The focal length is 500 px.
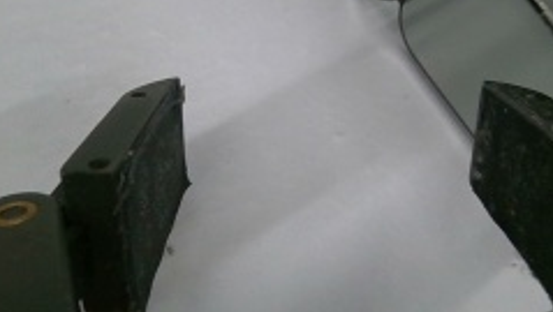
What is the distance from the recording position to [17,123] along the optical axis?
118mm

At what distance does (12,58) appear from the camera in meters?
0.12

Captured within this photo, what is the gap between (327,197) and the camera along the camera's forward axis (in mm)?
129

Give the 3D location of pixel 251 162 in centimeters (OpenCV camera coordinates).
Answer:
(-0.6, 0.2, 12.7)

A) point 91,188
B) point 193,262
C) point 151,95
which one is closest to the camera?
point 91,188

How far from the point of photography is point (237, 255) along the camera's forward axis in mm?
121

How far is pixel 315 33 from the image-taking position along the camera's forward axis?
0.458 feet

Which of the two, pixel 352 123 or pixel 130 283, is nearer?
pixel 130 283

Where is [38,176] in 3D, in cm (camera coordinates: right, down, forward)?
(-5.5, 0.5, 11.6)

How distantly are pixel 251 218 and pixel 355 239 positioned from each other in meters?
0.03

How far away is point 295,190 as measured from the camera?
127 millimetres

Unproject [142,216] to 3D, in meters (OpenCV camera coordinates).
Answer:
(-0.020, 0.009, 0.078)

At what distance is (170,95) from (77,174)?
28mm

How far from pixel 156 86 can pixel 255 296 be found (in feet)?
0.18

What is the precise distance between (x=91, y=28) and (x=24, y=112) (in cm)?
2.7

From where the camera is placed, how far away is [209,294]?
0.387 ft

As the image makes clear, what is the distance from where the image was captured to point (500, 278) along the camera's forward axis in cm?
13.4

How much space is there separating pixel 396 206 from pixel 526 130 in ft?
0.18

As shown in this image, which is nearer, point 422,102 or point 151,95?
point 151,95

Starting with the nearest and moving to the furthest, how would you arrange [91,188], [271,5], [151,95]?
1. [91,188]
2. [151,95]
3. [271,5]

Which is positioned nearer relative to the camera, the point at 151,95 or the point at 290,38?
the point at 151,95

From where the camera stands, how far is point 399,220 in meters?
0.13

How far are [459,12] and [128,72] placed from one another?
99 millimetres
